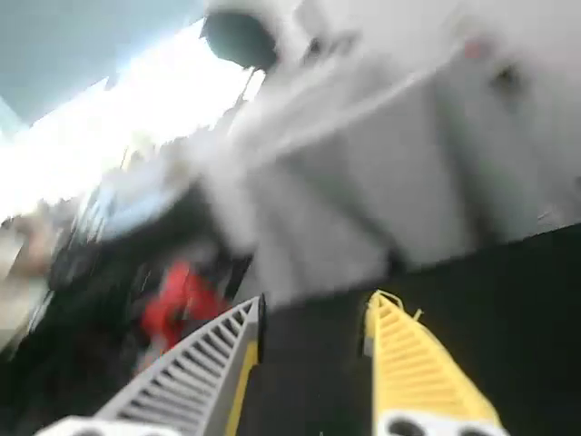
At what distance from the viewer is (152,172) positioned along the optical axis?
3019 millimetres

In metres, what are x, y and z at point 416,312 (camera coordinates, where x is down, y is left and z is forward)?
(0.136, -0.185, 0.566)

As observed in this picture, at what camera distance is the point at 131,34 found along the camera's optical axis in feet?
8.63

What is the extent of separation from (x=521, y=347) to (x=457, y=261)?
19.9 cm

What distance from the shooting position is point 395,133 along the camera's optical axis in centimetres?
71.3

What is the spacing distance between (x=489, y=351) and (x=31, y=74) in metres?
3.44

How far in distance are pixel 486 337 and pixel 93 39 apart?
2.97 m

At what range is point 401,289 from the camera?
62.9 cm

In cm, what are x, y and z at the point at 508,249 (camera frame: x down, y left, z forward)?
(5.2, -32.5, 59.2)

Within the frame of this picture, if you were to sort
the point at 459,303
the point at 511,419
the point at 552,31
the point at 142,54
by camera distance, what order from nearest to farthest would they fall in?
1. the point at 511,419
2. the point at 459,303
3. the point at 552,31
4. the point at 142,54

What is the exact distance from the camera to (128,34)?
8.656 feet

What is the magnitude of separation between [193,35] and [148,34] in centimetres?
30.3

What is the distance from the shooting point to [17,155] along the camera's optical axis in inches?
121.51

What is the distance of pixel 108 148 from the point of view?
120.04 inches

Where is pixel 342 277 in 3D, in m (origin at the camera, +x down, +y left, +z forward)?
(0.122, -0.117, 0.783)

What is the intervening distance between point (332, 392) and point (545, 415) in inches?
8.94

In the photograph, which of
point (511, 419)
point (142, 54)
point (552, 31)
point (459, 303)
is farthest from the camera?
point (142, 54)

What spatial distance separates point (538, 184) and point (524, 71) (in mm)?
1156

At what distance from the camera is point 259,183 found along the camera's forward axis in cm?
78.0

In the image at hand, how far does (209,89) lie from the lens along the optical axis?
2.69 m

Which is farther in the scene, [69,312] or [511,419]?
[69,312]

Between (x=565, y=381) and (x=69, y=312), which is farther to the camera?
(x=69, y=312)

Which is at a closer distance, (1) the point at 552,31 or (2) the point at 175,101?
(1) the point at 552,31
